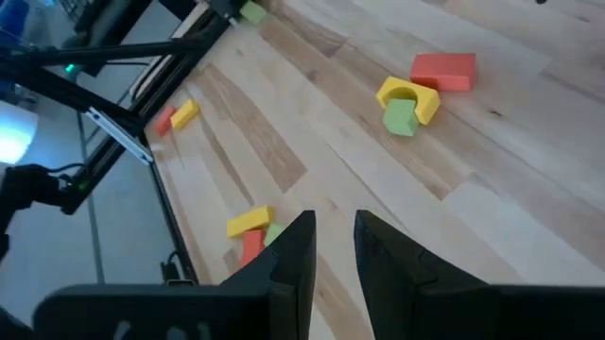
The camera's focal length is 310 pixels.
**Question:** What's the camera depth reading for the surface at (199, 68) (centimeters)? Number only.
**Answer:** 64.5

**Question:** camera to the surface at (104, 17) distance pls
(in centimeters) Number only.
**Answer:** 91.9

**Question:** So how far away from us is the surface at (56, 146) in this picture (centimeters)? Number only.
**Answer:** 322.7

**Question:** Depth reading at the surface at (371, 181) (centimeters)? Number only.
**Answer:** 36.0

**Question:** How much distance separates the camera from the surface at (393, 28) (centimeters)? Number only.
**Answer:** 41.4

